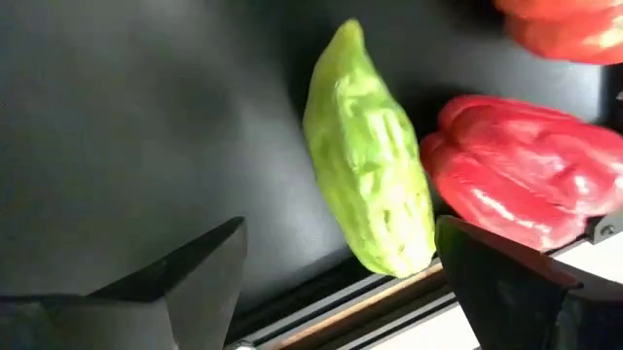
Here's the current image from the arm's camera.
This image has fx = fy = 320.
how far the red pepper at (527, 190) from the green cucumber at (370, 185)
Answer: The distance of the red pepper from the green cucumber is about 7.5 cm.
